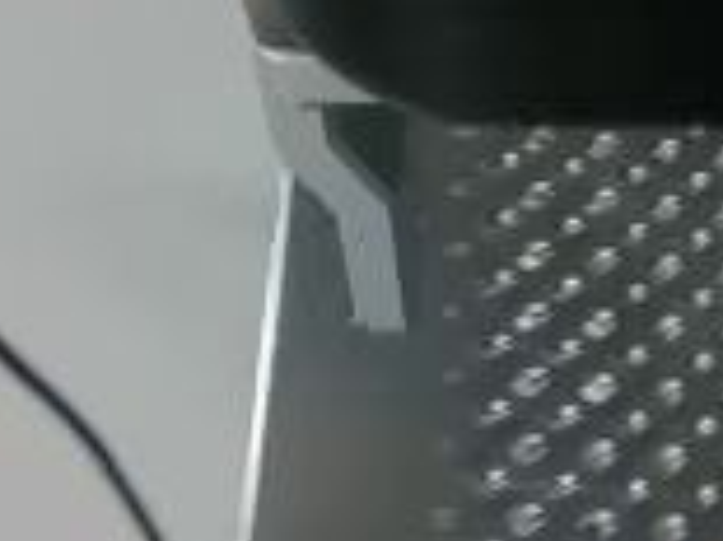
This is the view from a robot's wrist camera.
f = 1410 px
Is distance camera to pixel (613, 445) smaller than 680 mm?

yes

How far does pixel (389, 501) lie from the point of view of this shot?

383 mm

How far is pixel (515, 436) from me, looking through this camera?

392 mm

